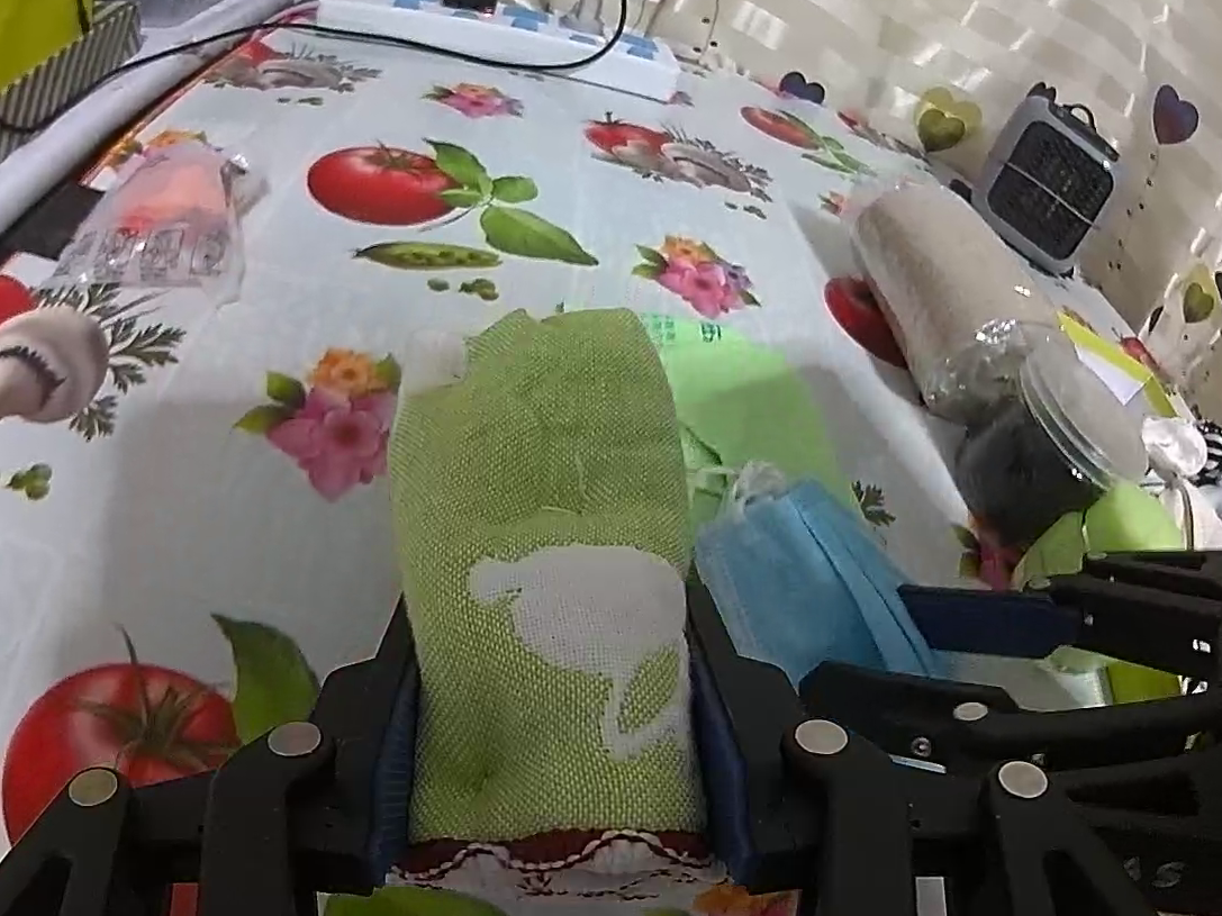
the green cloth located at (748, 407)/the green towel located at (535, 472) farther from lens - the green cloth
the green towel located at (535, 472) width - 1.8 inches
